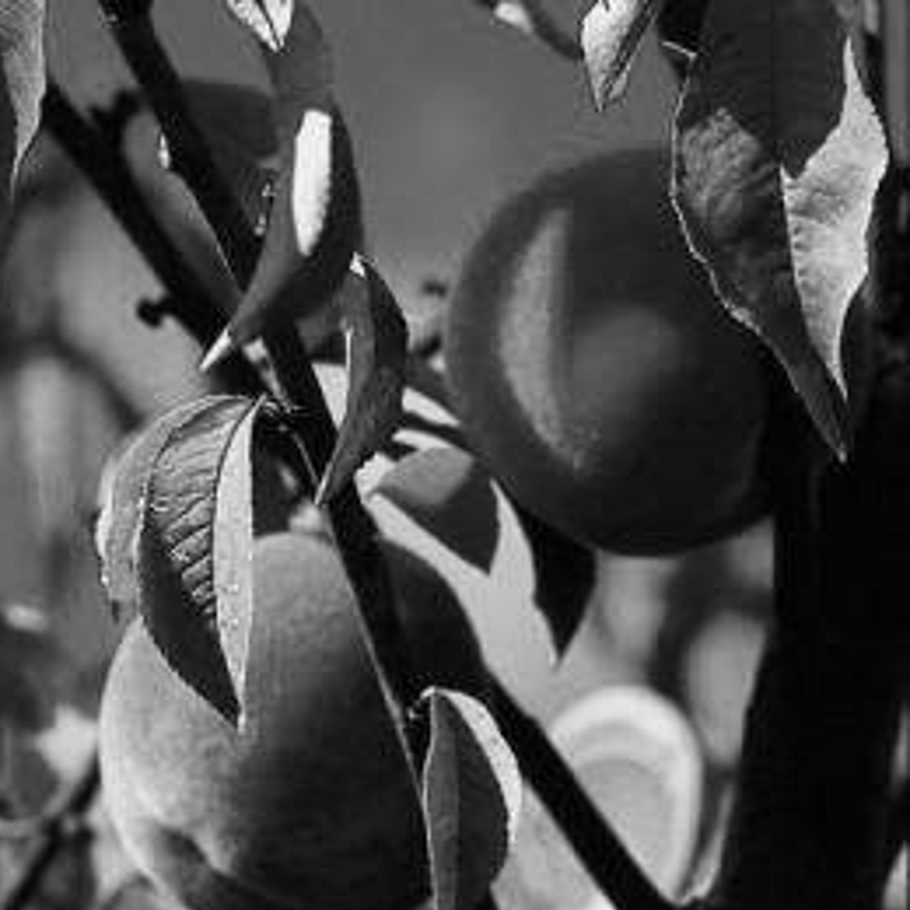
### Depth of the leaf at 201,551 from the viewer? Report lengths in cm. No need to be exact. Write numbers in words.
Eighty-one centimetres.

